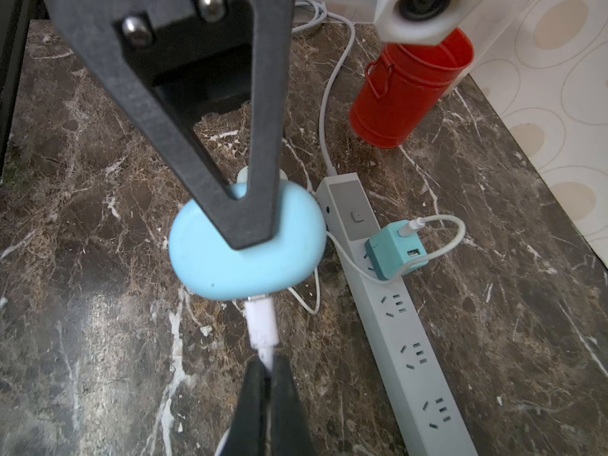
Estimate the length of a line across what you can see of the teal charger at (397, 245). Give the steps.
Real size ≈ 4.8 cm
Edge pixels: (372, 263), (417, 233)
Size in pixels = √((417 - 372)² + (263 - 233)²) = 54 px
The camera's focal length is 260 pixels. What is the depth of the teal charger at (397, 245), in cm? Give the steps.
Distance = focal length · real size / size in pixels = 260 · 4.8 / 54 = 23.1 cm
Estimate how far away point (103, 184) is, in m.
0.282
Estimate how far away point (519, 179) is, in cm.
38.0
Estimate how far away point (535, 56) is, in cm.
41.2
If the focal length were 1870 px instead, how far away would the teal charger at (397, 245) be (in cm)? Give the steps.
Distance = focal length · real size / size in pixels = 1870 · 4.8 / 54 = 166.2 cm
